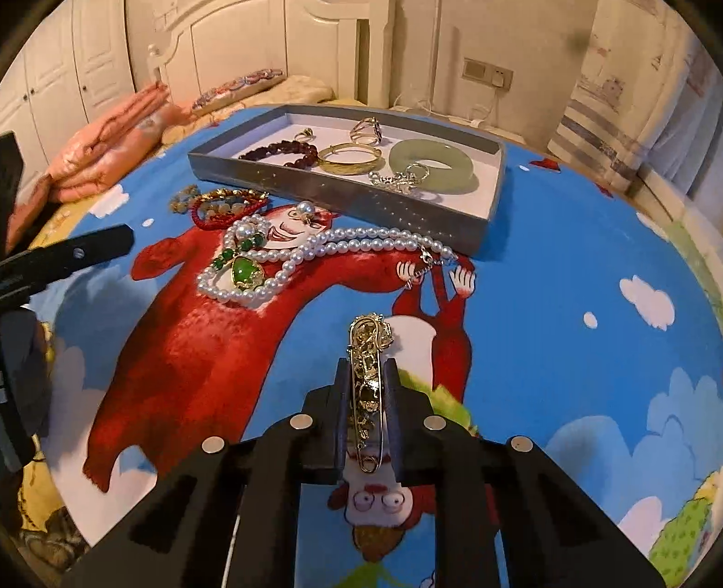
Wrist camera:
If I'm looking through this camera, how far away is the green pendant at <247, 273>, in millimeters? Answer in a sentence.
The green pendant at <247, 273> appears at a camera distance of 155 mm.
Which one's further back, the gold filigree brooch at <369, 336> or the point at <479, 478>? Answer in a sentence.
Given the gold filigree brooch at <369, 336> and the point at <479, 478>, the farther one from the lens is the gold filigree brooch at <369, 336>.
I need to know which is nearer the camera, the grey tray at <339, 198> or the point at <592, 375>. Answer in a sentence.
Looking at the grey tray at <339, 198> and the point at <592, 375>, what sits nearer the lens is the point at <592, 375>.
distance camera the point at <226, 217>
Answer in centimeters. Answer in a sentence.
The range from the camera to the point at <226, 217> is 20.0 cm.
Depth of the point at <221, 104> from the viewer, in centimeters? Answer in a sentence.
The distance from the camera to the point at <221, 104> is 72.3 cm.
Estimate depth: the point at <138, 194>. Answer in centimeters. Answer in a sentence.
Measured from the camera, the point at <138, 194> is 24.8 cm away.
